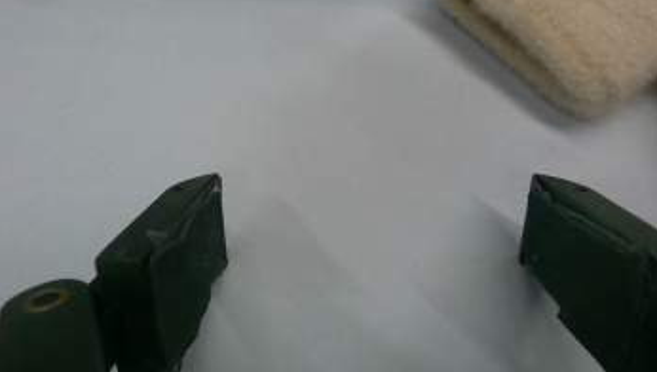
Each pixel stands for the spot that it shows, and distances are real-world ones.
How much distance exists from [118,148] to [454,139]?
0.10 meters

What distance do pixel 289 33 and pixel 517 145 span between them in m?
0.09

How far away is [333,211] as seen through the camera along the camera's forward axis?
113 mm

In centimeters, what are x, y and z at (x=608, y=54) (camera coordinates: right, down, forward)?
(7.8, -3.7, 11.1)

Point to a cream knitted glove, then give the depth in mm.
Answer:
[555,29], 114 mm

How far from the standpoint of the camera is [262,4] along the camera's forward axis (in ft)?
0.50

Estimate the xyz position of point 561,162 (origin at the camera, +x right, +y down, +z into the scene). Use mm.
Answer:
(68, -7, 117)

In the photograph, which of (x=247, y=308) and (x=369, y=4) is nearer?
(x=247, y=308)

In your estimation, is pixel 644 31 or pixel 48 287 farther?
pixel 644 31

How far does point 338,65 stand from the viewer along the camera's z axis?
0.448ft

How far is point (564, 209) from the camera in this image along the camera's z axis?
0.08 metres

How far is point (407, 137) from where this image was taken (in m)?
0.12

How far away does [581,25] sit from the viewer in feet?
0.37

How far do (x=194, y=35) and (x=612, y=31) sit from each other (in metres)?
0.13

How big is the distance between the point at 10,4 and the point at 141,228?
14.7 centimetres

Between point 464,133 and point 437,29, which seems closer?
point 464,133

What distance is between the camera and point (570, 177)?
4.54 inches

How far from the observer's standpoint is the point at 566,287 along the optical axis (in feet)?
0.25
